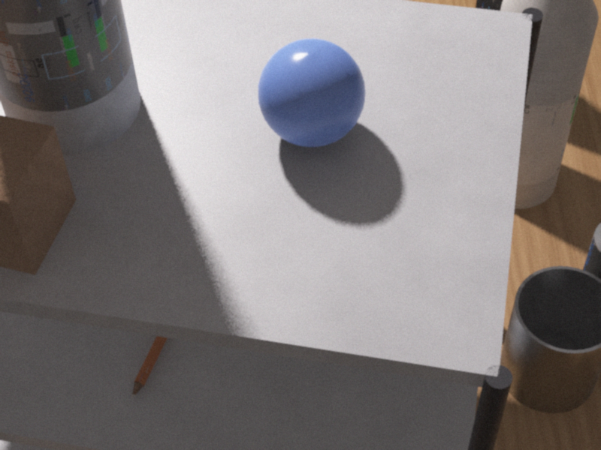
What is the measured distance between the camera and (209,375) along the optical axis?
0.79 m

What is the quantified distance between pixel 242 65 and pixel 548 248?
493mm

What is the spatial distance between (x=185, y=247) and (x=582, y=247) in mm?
588

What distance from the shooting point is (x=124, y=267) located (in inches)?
24.49

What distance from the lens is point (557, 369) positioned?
91.9 centimetres

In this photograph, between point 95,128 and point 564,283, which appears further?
point 564,283

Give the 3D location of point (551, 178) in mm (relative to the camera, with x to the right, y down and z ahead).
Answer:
(262, -48, 1108)

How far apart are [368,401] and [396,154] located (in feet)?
0.66

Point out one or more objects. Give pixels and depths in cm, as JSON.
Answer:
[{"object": "ball", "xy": [311, 92], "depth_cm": 62.6}]

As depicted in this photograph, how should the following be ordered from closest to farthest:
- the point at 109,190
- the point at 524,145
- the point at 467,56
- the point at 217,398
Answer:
1. the point at 109,190
2. the point at 467,56
3. the point at 217,398
4. the point at 524,145

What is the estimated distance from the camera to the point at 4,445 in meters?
0.96

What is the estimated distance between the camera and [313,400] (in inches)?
30.39

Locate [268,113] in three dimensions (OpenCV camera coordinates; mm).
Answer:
(-19, -68, 644)

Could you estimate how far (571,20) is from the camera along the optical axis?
3.077 feet

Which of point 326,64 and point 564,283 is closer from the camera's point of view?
point 326,64

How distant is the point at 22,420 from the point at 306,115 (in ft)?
1.05

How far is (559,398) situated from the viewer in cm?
95.8

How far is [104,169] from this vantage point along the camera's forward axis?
0.67 m
